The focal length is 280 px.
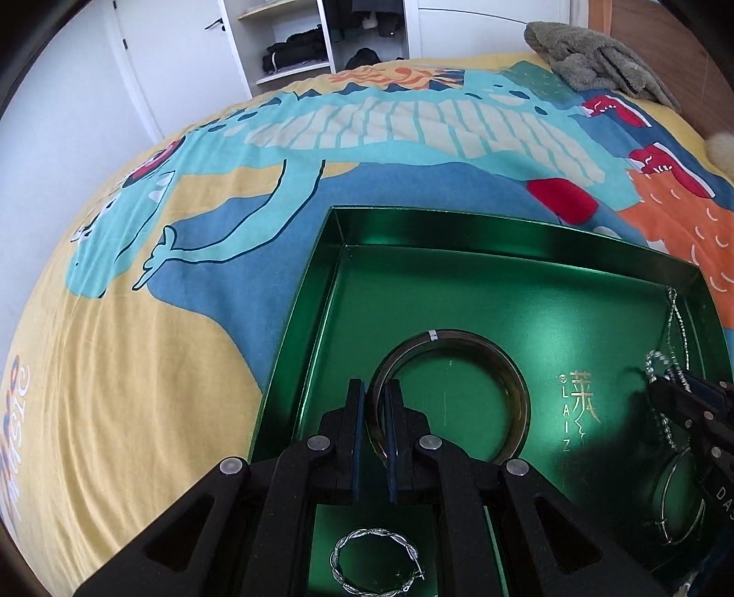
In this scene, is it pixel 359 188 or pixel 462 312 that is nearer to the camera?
pixel 462 312

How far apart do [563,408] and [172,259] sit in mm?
302

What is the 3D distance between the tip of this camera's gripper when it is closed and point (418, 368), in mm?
24

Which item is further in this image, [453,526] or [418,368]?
[418,368]

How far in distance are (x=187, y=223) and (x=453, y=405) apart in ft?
0.913

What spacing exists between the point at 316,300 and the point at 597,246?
175 mm

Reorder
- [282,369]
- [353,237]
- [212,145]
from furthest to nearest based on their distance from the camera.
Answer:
1. [212,145]
2. [353,237]
3. [282,369]

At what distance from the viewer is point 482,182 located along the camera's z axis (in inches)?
7.51

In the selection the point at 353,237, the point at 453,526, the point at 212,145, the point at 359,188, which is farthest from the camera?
the point at 212,145

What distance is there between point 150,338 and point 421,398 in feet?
0.625

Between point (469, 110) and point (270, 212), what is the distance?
289mm

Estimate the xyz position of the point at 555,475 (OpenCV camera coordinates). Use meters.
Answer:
(0.088, 0.078, 0.098)

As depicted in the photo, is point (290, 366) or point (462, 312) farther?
point (462, 312)

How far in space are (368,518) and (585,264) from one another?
0.195m

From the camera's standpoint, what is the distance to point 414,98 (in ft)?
1.084

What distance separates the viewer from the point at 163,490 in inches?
4.20

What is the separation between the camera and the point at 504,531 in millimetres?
50

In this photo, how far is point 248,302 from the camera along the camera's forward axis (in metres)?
0.163

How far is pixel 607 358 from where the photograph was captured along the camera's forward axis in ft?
0.398

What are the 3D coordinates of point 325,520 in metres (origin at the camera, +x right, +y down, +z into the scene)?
(-0.022, 0.094, 0.101)

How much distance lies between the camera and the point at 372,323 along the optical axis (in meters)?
0.151

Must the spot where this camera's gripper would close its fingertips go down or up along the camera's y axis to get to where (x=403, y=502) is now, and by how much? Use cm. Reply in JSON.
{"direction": "down", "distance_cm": 1.9}

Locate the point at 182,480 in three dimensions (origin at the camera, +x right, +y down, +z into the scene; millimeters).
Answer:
(-107, 94, 110)

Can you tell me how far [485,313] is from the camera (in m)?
0.146

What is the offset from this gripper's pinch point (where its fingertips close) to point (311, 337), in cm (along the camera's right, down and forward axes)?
(-3.1, -2.2, 1.0)

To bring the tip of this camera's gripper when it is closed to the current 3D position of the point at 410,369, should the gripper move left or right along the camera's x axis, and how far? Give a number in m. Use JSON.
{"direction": "right", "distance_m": 0.018}

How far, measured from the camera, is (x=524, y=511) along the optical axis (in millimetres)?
47
